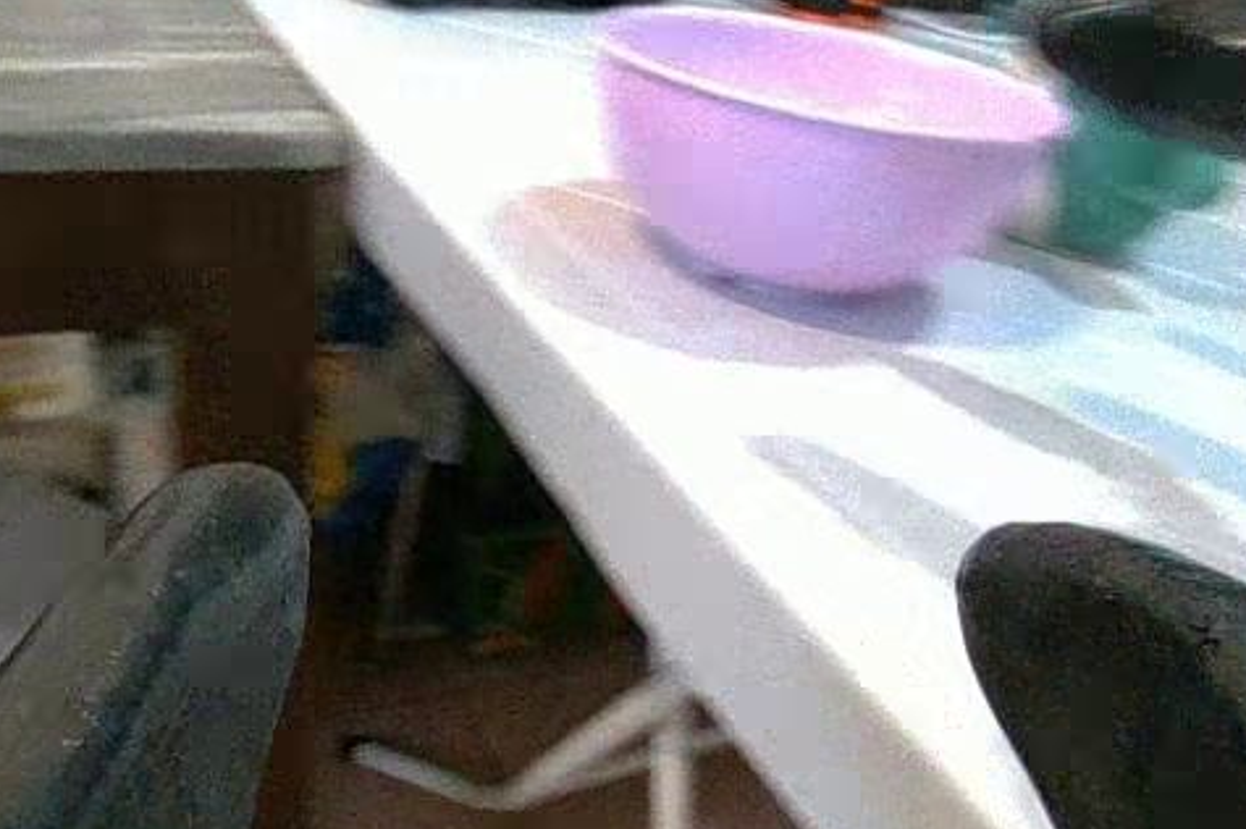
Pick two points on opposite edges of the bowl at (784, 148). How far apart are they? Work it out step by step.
Real span ≈ 12.2 cm
Edge pixels: (604, 114), (1024, 194)
Apparent span = √((1024 − 604)² + (194 − 114)²) = 428 px
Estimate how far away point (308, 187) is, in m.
0.428
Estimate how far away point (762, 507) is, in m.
0.235
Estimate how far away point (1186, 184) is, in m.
0.364
